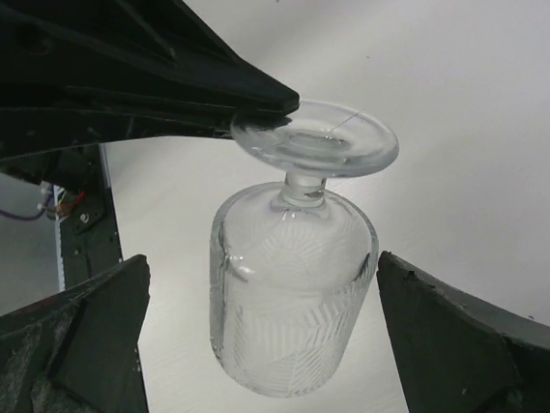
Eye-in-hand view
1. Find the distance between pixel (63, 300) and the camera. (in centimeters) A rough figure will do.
10 centimeters
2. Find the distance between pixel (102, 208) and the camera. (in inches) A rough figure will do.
22 inches
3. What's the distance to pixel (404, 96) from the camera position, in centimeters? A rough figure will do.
39 centimeters
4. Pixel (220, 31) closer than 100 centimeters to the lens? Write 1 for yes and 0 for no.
1
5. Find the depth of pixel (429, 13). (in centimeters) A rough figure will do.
40 centimeters
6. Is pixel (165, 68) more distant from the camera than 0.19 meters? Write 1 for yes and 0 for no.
0
